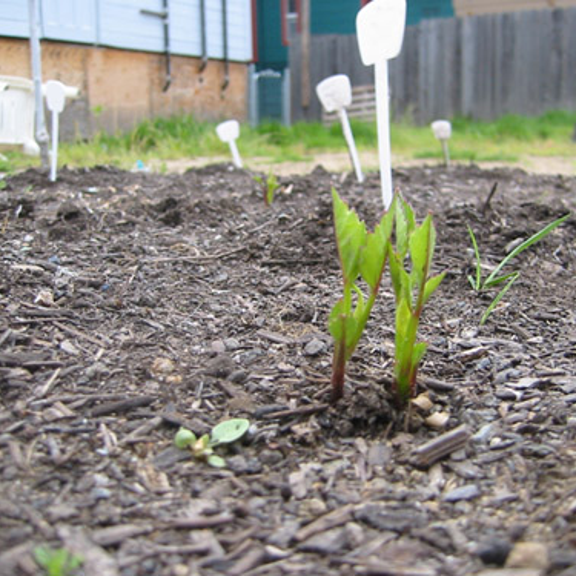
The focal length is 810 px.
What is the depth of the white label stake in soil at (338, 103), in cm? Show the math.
Edge pixels: (335, 74), (358, 182)
Physical size ~ 15.0 cm
Apparent size = sqrt((358 - 335)**2 + (182 - 74)**2) = 110 px
Depth = focal length * physical size / apparent size = 810 * 15.0 / 110 = 110.5 cm
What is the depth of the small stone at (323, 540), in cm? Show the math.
Edge pixels: (298, 549), (347, 534)
Physical size ~ 2.3 cm
Apparent size = sqrt((347 - 298)**2 + (549 - 534)**2) = 51 px
Depth = focal length * physical size / apparent size = 810 * 2.3 / 51 = 36.5 cm
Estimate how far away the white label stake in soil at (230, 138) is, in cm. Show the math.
Edge pixels: (233, 119), (237, 167)
Physical size ~ 8.0 cm
Apparent size = sqrt((237 - 233)**2 + (167 - 119)**2) = 48 px
Depth = focal length * physical size / apparent size = 810 * 8.0 / 48 = 135.0 cm
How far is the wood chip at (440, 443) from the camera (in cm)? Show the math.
Edge pixels: (410, 462), (470, 430)
Physical size ~ 3.7 cm
Apparent size = sqrt((470 - 410)**2 + (462 - 430)**2) = 68 px
Depth = focal length * physical size / apparent size = 810 * 3.7 / 68 = 44.1 cm
